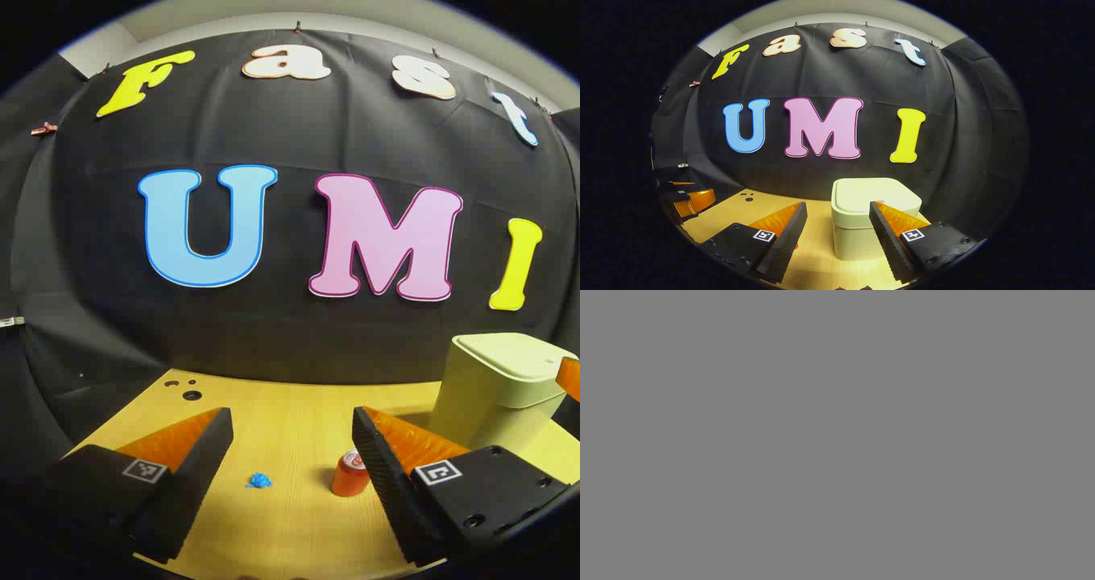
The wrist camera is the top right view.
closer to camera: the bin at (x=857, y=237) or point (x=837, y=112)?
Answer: The bin at (x=857, y=237).
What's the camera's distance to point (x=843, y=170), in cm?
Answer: 60.6 cm.
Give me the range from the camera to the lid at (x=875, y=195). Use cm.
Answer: 27.1 cm.
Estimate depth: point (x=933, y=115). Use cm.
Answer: 51.7 cm.
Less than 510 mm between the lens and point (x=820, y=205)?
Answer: Nope.
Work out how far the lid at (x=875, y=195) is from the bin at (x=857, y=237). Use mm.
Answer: 120 mm.
